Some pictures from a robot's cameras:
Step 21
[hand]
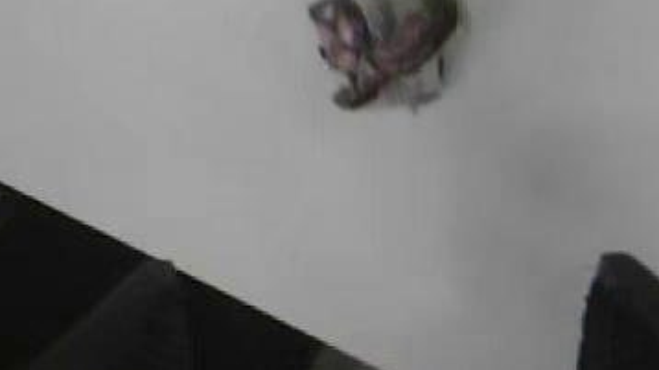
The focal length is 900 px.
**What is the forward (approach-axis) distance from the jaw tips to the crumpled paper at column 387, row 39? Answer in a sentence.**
Only counting the approach direction, the crumpled paper at column 387, row 39 is forward of the fingertip plane by 14.0 centimeters.

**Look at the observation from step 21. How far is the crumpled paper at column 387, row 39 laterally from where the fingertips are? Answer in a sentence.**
Measured sideways from the fingers, the position of the crumpled paper at column 387, row 39 is 0.5 centimeters to the right.

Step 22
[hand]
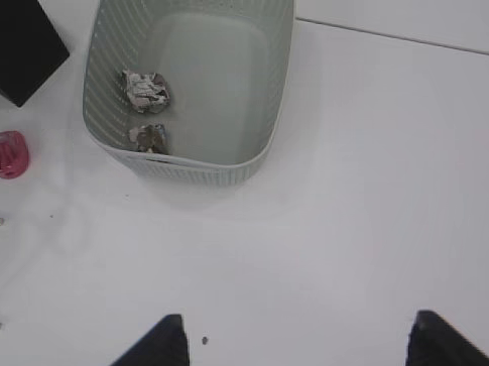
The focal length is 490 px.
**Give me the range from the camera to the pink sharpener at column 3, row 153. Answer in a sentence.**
From the viewpoint of this photo, the pink sharpener at column 3, row 153 is 44.0 centimeters away.

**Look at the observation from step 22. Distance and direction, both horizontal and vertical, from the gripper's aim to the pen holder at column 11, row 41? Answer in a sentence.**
The horizontal and vertical correction to target the pen holder at column 11, row 41 is 22.7 centimeters to the left and 3.9 centimeters up.

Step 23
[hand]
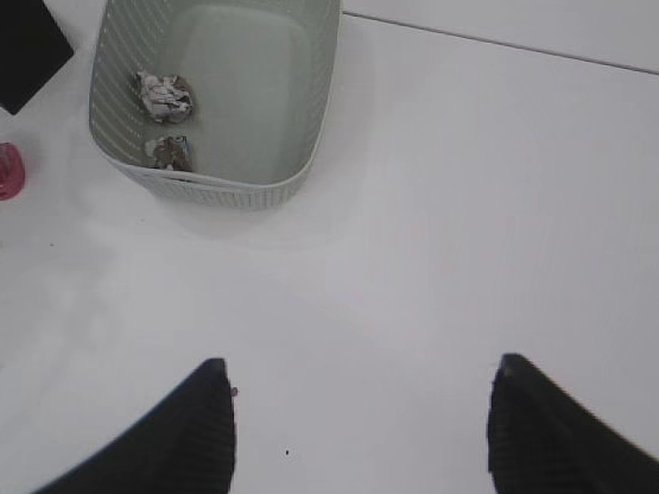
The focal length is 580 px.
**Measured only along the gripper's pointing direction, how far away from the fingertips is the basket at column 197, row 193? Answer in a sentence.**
The forward offset of the basket at column 197, row 193 from the gripper's fingertips along the gripper's pointing direction is 28.8 centimeters.

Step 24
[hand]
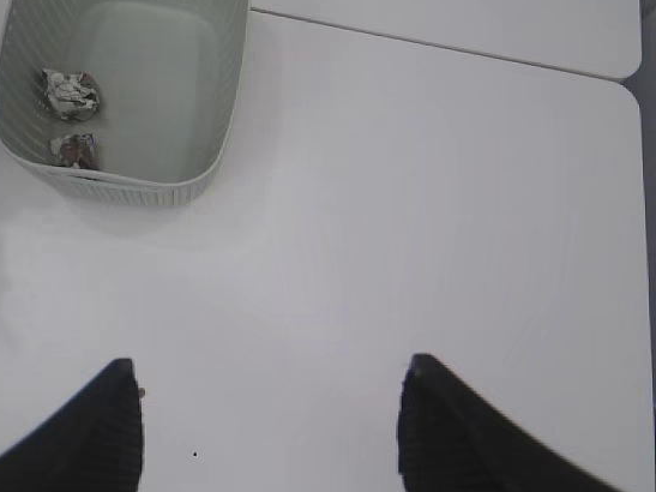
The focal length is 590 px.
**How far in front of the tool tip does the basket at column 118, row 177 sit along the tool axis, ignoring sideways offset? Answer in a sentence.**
Ignoring sideways offset, the basket at column 118, row 177 is ahead of the fingertips along the approach axis by 25.8 centimeters.

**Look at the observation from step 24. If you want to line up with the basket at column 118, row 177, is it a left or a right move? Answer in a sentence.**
To reach the basket at column 118, row 177, the hand has to go left.

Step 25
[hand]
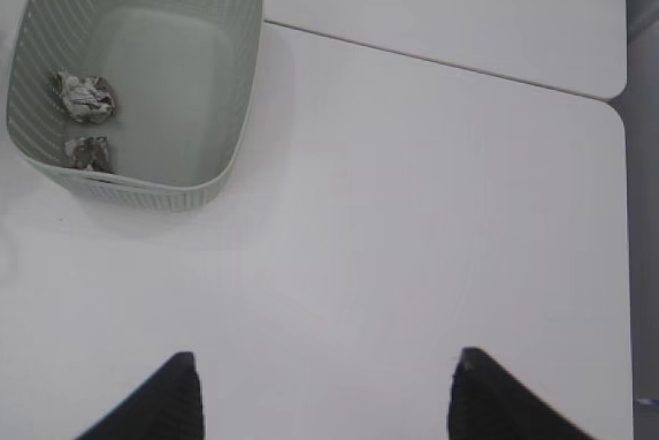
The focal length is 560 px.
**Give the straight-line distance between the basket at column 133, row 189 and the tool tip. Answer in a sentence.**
From the end effector fingertips to the basket at column 133, row 189 it is 29.4 centimeters.

